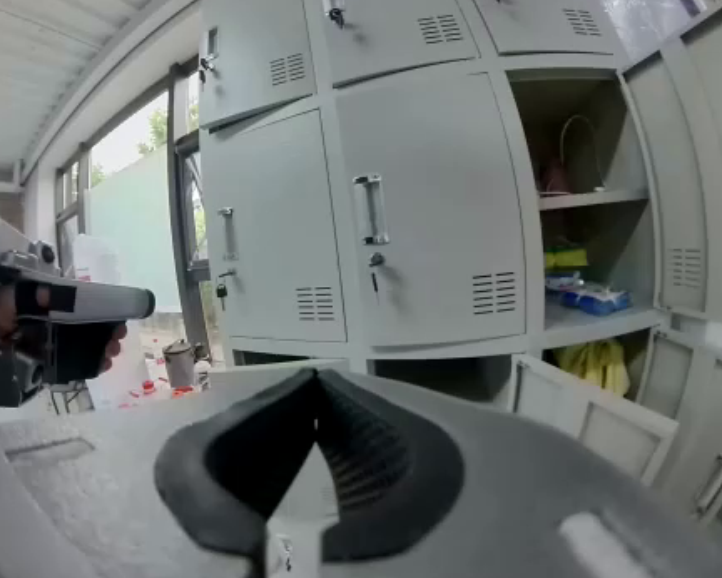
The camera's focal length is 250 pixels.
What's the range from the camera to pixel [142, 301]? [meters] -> around 0.149 m
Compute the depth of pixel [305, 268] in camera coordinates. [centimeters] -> around 43.9 cm
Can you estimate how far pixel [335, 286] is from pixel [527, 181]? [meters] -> around 0.352 m
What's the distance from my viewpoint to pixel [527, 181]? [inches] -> around 13.5 in
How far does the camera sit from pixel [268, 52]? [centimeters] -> around 34.9 cm
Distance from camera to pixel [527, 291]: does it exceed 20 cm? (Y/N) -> Y
